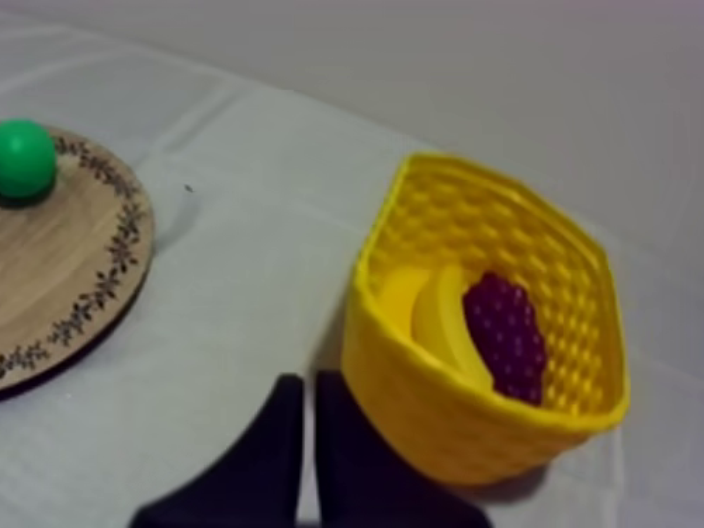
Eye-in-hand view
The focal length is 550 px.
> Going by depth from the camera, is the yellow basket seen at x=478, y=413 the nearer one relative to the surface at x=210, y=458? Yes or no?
Yes
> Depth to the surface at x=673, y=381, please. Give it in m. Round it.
0.47 m
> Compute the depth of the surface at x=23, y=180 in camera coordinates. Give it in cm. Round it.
36 cm
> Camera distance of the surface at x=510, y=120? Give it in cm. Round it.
62 cm
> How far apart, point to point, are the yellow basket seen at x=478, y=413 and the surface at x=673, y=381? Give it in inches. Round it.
14 in
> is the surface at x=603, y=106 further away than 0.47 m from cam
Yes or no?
Yes
